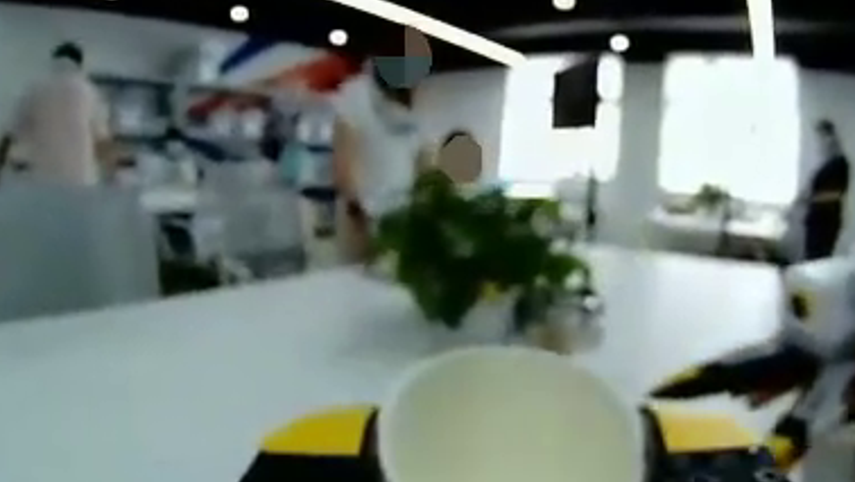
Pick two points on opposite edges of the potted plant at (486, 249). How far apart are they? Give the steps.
Actual span ≈ 21.8 cm
Edge pixels: (469, 316), (501, 194)
Span in pixels = sqrt((501 - 469)^2 + (316 - 194)^2) = 126 px
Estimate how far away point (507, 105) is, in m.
6.221
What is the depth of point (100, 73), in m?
3.434
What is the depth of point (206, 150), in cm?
452.3
